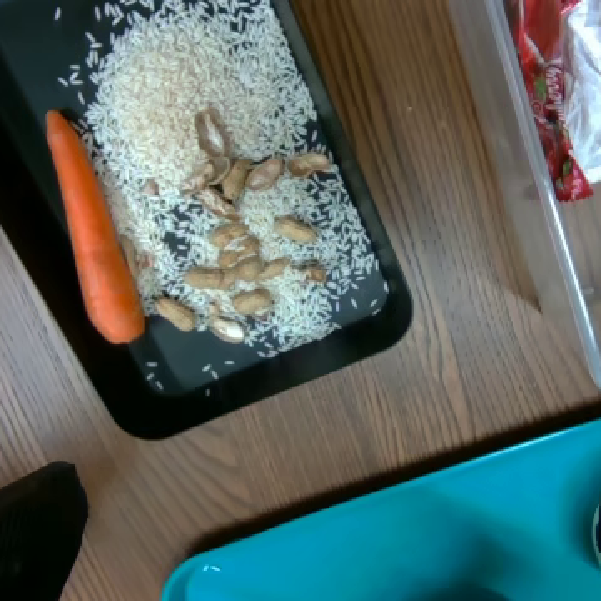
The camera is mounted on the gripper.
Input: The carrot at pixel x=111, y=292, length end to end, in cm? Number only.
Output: 13.4
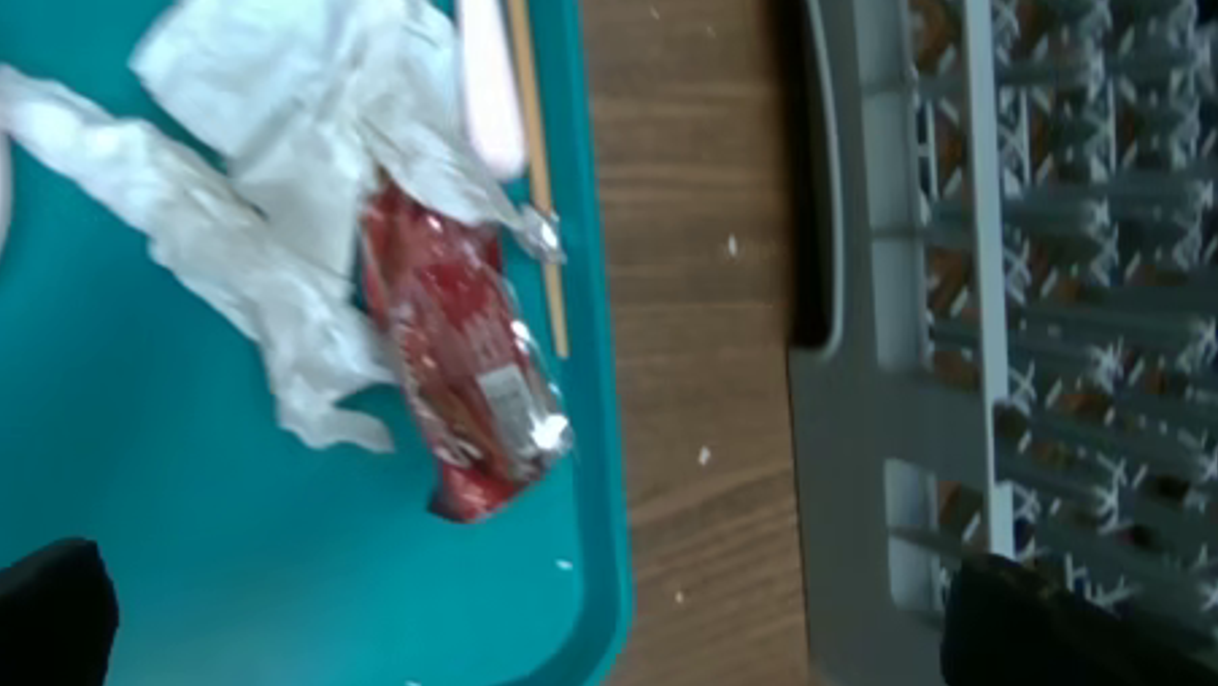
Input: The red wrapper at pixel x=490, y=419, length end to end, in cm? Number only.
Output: 10.2
